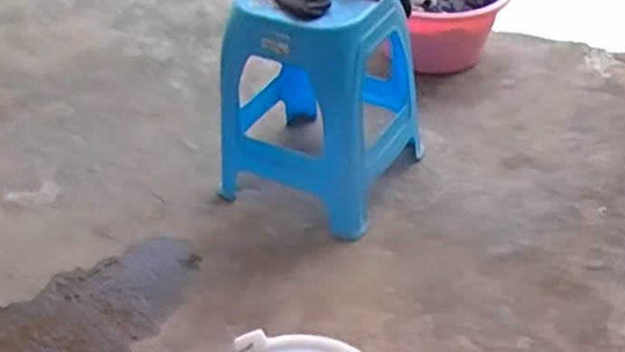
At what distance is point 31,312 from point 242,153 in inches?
19.58

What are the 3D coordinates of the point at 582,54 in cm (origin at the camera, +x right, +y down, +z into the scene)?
(74.0, -33.4, 184.6)

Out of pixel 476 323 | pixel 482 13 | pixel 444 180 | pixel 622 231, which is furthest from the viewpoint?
pixel 482 13

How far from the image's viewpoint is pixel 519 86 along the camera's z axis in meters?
1.78

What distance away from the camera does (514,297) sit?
123.6cm

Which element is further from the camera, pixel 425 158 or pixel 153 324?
pixel 425 158

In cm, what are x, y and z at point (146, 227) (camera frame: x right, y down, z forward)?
(-33.2, 10.4, 139.8)

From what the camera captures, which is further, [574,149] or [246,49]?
[574,149]

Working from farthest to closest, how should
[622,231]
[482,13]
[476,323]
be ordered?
[482,13] → [622,231] → [476,323]

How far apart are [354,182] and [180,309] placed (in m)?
0.41

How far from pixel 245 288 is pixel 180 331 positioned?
0.14m

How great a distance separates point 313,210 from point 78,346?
50.7 cm

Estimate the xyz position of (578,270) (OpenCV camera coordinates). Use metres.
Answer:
(0.507, 0.180, 1.282)

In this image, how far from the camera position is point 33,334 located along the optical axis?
1282 mm

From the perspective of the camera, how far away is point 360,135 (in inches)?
51.94

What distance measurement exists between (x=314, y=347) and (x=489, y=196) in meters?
0.67

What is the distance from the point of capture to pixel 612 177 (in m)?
1.49

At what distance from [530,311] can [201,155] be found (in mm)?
810

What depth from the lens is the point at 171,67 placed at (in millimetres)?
1851

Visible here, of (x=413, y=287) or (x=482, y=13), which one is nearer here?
(x=413, y=287)

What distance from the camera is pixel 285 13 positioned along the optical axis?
1211 mm

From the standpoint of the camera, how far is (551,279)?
1.27 metres

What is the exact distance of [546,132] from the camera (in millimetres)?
1630
